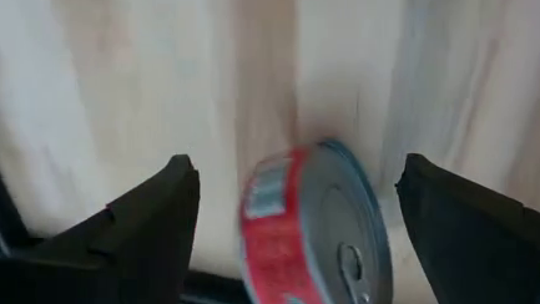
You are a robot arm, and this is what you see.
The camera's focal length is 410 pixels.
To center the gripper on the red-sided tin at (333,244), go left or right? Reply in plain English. Easy: right.
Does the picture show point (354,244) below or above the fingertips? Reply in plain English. In the picture, point (354,244) is below the fingertips.
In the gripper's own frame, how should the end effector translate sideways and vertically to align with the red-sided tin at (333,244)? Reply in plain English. It's 18 millimetres to the right and 46 millimetres down.
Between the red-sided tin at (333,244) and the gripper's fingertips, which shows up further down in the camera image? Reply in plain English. In the camera image, the red-sided tin at (333,244) appears further down.
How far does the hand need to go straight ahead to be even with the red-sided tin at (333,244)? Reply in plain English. Something like 30 millimetres.
